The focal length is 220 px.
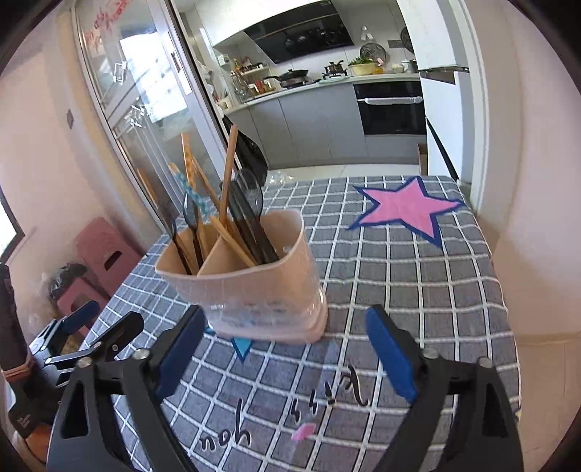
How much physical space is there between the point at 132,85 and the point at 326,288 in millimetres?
884

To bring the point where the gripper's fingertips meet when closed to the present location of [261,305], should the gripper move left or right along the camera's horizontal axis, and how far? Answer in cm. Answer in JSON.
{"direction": "left", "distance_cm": 2.2}

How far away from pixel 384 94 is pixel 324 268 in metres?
1.687

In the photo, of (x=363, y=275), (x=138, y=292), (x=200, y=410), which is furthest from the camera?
(x=138, y=292)

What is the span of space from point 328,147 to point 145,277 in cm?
183.5

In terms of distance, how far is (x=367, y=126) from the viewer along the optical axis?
1.527 meters

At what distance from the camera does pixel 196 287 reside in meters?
0.192

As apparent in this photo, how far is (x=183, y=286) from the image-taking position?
0.201 m

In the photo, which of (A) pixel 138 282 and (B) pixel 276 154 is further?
(B) pixel 276 154

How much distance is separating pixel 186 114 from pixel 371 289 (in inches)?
26.00

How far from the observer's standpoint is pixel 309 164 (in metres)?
2.048

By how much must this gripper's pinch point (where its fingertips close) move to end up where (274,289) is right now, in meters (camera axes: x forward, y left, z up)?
(0.046, 0.009, 0.003)

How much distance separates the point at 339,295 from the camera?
27.0cm

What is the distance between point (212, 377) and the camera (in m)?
0.231

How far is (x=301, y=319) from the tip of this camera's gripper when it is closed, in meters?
0.089

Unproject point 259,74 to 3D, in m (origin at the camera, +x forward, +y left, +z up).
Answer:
(1.887, 0.269, 1.901)

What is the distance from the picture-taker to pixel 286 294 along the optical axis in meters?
0.180

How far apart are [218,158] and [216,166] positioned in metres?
0.032

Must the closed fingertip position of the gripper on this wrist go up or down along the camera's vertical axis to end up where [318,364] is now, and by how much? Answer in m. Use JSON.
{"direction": "down", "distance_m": 0.086}

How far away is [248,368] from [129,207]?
1.147m

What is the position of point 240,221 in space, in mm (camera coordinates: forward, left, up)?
(223, 44, 27)

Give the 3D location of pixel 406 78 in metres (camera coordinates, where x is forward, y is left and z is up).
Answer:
(1.103, -0.897, 1.248)

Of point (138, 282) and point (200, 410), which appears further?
point (138, 282)

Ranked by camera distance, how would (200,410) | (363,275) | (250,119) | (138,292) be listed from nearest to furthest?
(200,410) → (363,275) → (138,292) → (250,119)

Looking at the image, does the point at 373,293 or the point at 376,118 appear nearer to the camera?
the point at 373,293

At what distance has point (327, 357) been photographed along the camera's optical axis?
21.5cm

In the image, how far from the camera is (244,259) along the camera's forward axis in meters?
0.222
